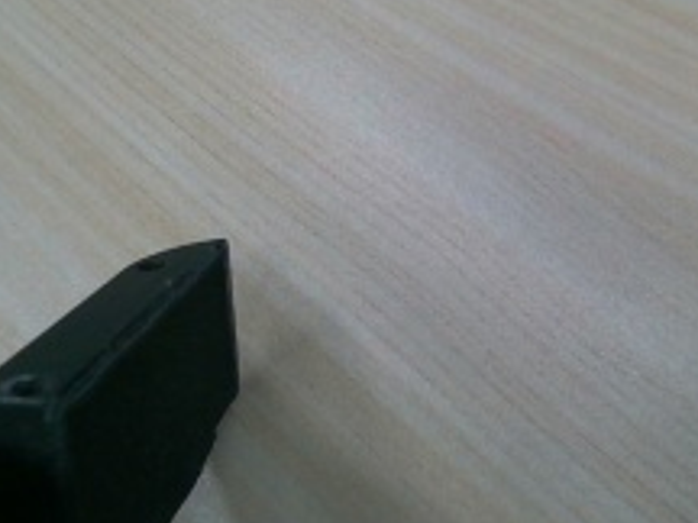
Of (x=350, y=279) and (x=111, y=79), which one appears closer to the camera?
(x=350, y=279)

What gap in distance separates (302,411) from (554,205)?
5.0cm

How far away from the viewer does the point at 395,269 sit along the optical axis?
11.1 cm

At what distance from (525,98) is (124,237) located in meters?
0.071

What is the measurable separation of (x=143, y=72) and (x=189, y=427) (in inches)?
3.11

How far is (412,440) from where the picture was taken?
99 mm

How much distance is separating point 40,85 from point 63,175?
2.1 centimetres

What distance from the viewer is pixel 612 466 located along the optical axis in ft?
0.306

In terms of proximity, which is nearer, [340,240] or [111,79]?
[340,240]

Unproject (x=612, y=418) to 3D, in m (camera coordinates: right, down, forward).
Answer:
(0.037, 0.022, 0.096)

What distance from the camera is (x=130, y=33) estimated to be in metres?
0.139

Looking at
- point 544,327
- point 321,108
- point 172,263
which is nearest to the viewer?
point 172,263

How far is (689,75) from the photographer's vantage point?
0.117m

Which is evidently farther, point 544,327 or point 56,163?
point 56,163

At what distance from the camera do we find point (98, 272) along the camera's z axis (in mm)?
119

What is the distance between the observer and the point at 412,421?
0.101 m

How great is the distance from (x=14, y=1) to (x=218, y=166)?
60mm

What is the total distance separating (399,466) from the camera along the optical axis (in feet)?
0.323

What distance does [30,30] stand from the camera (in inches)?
5.64

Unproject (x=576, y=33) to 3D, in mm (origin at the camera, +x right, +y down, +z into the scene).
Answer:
(43, -43, 125)

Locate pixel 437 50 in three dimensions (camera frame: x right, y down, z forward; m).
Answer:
(0.017, -0.039, 0.127)

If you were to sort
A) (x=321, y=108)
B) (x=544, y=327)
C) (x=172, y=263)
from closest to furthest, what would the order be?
1. (x=172, y=263)
2. (x=544, y=327)
3. (x=321, y=108)
